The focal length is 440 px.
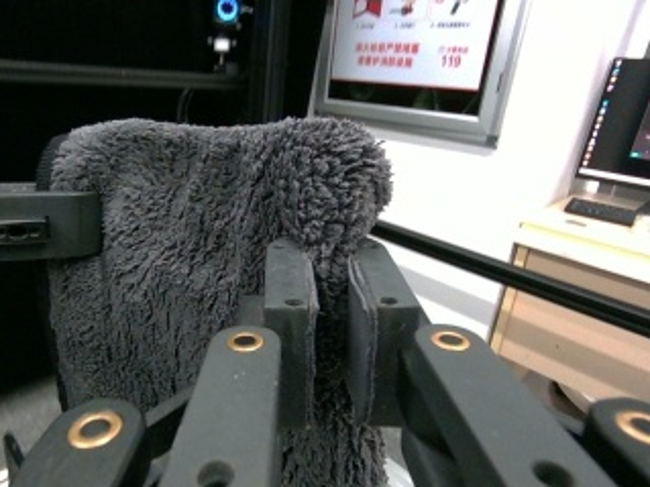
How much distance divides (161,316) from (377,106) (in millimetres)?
1301

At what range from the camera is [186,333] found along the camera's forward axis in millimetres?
138

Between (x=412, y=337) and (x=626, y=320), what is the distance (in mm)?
924

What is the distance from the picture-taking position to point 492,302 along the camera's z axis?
1.302m

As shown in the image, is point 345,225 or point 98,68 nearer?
point 345,225

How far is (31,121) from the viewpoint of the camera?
0.987 meters

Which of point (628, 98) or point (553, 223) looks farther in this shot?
point (628, 98)

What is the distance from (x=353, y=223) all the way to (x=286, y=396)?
4.4 cm

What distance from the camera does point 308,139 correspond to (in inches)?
4.51

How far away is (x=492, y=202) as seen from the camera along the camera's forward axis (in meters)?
1.233

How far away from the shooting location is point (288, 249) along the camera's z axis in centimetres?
10.7

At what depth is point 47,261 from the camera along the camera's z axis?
164 millimetres

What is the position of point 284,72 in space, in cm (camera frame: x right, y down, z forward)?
(-12.3, -50.8, 130.4)

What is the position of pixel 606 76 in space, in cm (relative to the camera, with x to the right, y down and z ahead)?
(83.1, -49.7, 138.8)

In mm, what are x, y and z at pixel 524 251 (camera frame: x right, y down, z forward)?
(522, 21, 1217)

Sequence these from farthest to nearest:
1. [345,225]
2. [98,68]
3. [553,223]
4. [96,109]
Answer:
1. [553,223]
2. [96,109]
3. [98,68]
4. [345,225]

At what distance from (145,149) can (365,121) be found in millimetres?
1304

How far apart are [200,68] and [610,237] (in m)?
1.175

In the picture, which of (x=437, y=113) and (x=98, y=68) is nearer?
(x=98, y=68)

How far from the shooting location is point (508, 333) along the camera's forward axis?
1.326m

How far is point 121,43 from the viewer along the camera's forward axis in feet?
3.524

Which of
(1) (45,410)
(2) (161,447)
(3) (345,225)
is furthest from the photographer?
(1) (45,410)

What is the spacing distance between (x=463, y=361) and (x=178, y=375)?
0.111m
